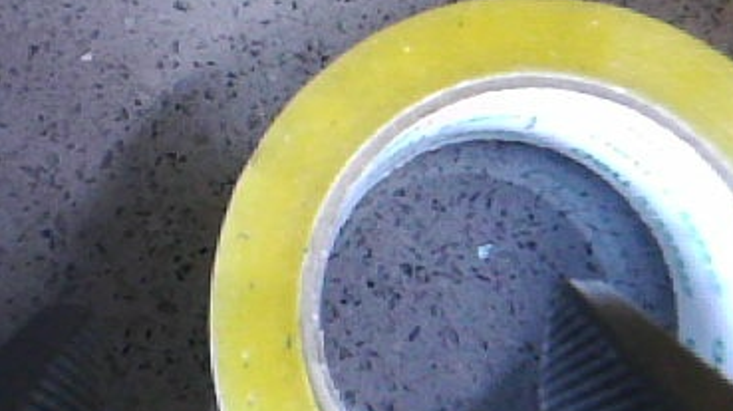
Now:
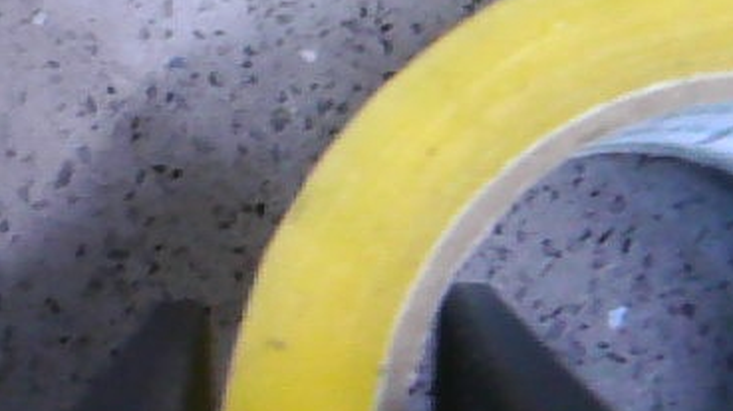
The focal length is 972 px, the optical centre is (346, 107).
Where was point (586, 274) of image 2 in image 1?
[463, 222]
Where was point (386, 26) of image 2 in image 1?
[325, 57]
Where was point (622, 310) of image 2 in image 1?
[488, 246]
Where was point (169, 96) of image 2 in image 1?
[177, 106]
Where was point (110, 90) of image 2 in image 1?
[137, 103]
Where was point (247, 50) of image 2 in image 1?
[230, 75]
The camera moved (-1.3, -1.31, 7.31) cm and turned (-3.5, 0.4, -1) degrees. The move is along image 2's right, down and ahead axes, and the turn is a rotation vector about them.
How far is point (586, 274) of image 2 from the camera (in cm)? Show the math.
In image 1: (463, 222)
Lens distortion: small
Without the rotation = (463, 222) rotated by (3.5, -0.4, 1) degrees = (454, 164)
Parallax in x = 454 - 586 = -132 px
Pixels from centre = 454 - 346 = 108 px
Depth = (focal length * move right - pixels from centre * move ahead) / parallax = (972 * (-1.3) - 108 * 7.31) / (-132) = (-1263.6 - 789.48) / (-132) = -2053.08 / (-132) = 15.6 cm
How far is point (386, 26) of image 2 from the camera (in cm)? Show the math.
In image 1: (325, 57)
Lens distortion: small
Without the rotation = (325, 57) rotated by (3.5, -0.4, 1) degrees = (319, -3)
Parallax in x = 319 - 386 = -67 px
Pixels from centre = 319 - 346 = -27 px
Depth = (focal length * move right - pixels from centre * move ahead) / parallax = (972 * (-1.3) - (-27) * 7.31) / (-67) = (-1263.6 - (-197.37)) / (-67) = -1066.23 / (-67) = 15.9 cm
